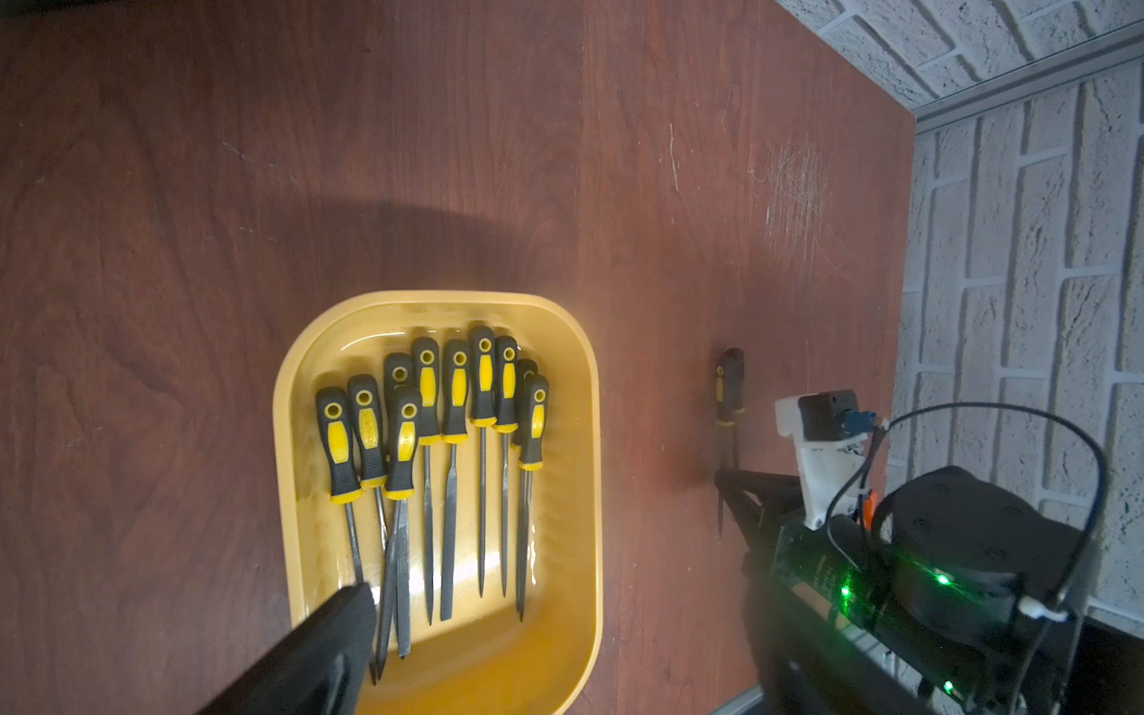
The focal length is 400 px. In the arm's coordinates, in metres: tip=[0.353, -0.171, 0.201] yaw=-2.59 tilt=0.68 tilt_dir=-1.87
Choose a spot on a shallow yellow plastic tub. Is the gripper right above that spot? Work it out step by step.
Shallow yellow plastic tub: pixel (482, 664)
Spot straight below the gripper: (419, 447)
Error right in the image ≈ 0.041 m
Error up in the image ≈ -0.146 m
Image right, in the arm's axes = (cos(yaw), sin(yaw)) = (cos(-2.59), sin(-2.59)) = (-0.852, -0.524)
Image up, in the arm's axes = (-sin(yaw), cos(yaw)) = (0.524, -0.852)
Move = error right · image right + error up · image up = 0.041 · (-0.852, -0.524) + (-0.146) · (0.524, -0.852) = (-0.111, 0.103) m
Target = tip + move = (0.353, -0.171) + (-0.111, 0.103) = (0.242, -0.068) m
Distance to move = √((-0.111)² + 0.103²) = 0.151 m
Lined up (within 0.02 m)? 0.151 ≥ 0.02, so no
